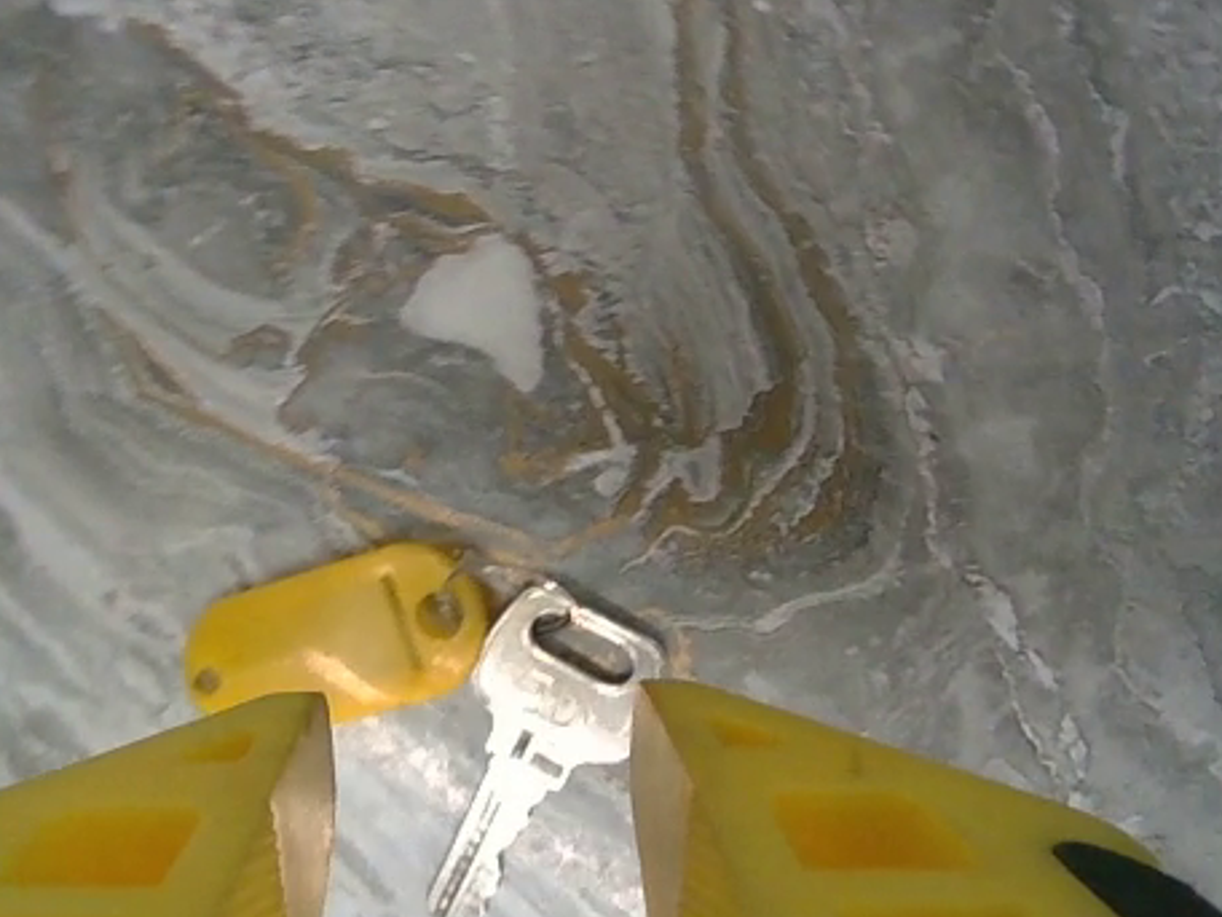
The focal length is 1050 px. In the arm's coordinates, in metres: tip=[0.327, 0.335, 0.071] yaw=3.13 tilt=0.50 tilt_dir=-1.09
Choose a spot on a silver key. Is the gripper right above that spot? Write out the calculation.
Silver key: at (561, 717)
Spot straight below the gripper: (576, 598)
Error right in the picture ~ -0.003 m
Error up in the picture ~ -0.017 m
Picture right, in the arm's axes = (cos(yaw), sin(yaw)) = (cos(3.13), sin(3.13)) = (-1.000, 0.012)
Picture up, in the arm's axes = (-sin(yaw), cos(yaw)) = (-0.012, -1.000)
Move = error right * picture right + error up * picture up = -0.003 * (-1.000, 0.012) + (-0.017) * (-0.012, -1.000) = (0.003, 0.017) m
Goal = tip + move = (0.327, 0.335) + (0.003, 0.017) = (0.330, 0.352) m
Length of the move = sqrt(0.003**2 + 0.017**2) = 0.017 m
Lined up (within 0.02 m)? 0.017 < 0.02, so yes
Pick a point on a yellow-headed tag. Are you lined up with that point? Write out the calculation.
Yellow-headed tag: at (376, 628)
Spot straight below the gripper: (576, 598)
Error right in the picture ~ -0.028 m
Error up in the picture ~ -0.005 m
Picture right, in the arm's axes = (cos(yaw), sin(yaw)) = (cos(3.13), sin(3.13)) = (-1.000, 0.012)
Picture up, in the arm's axes = (-sin(yaw), cos(yaw)) = (-0.012, -1.000)
Move = error right * picture right + error up * picture up = -0.028 * (-1.000, 0.012) + (-0.005) * (-0.012, -1.000) = (0.028, 0.005) m
Goal = tip + move = (0.327, 0.335) + (0.028, 0.005) = (0.355, 0.340) m
Length of the move = sqrt(0.028**2 + 0.005**2) = 0.028 m
Lined up (within 0.02 m)? 0.028 >= 0.02, so no
